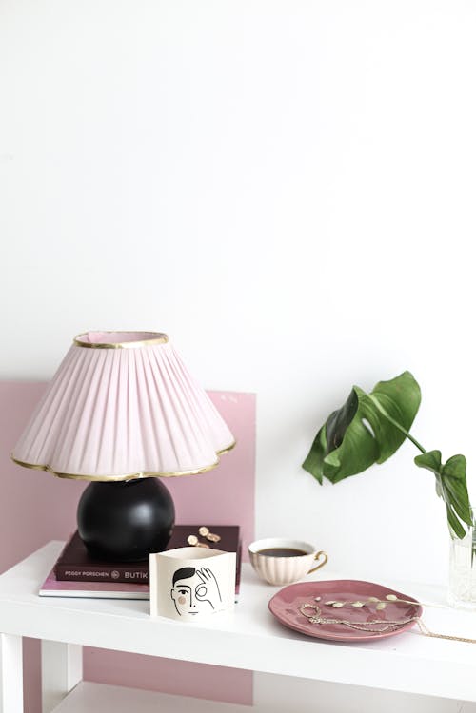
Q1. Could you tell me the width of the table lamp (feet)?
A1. 1.0 feet or so.

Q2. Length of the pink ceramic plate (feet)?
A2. 0.7 feet or so.

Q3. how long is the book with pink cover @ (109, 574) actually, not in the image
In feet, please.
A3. around 0.9 feet

